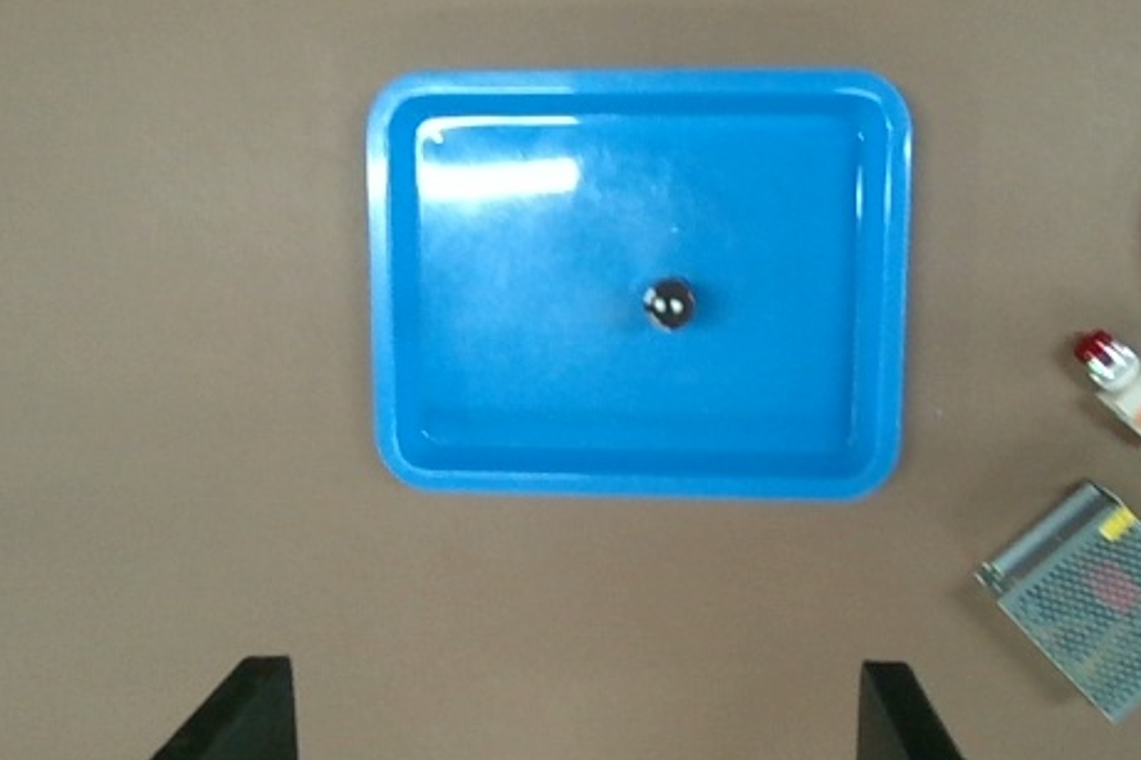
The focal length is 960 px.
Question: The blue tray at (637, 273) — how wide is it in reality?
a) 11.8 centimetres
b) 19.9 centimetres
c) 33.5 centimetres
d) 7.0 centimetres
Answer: c)

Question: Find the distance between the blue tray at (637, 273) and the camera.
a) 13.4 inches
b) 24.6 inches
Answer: b)

